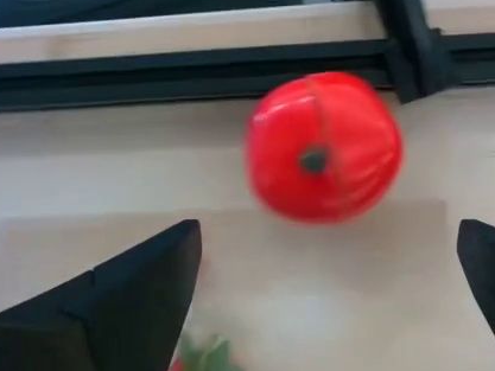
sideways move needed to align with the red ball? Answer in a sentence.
That's 0.5 cm to the left.
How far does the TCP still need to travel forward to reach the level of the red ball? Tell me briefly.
Looks like 2.7 cm.
